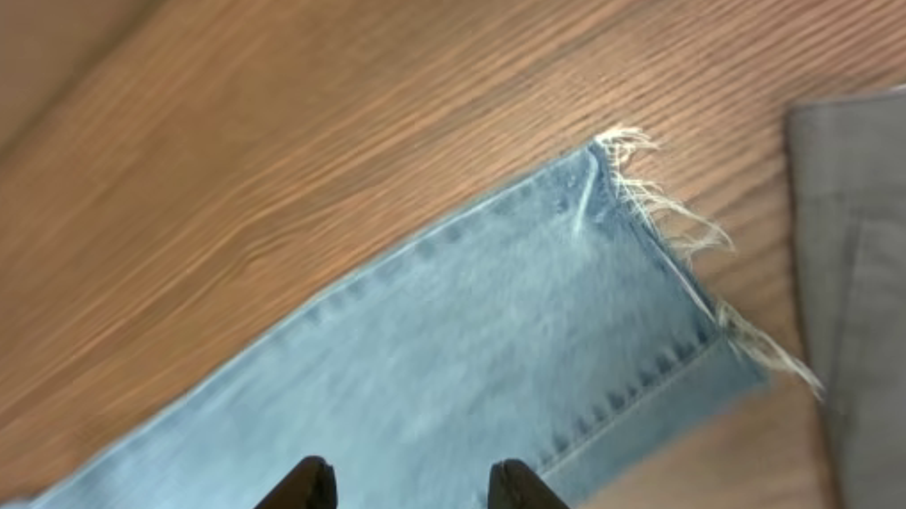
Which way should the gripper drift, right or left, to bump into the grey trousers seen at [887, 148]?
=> Right.
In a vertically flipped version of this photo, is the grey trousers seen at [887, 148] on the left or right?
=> Right.
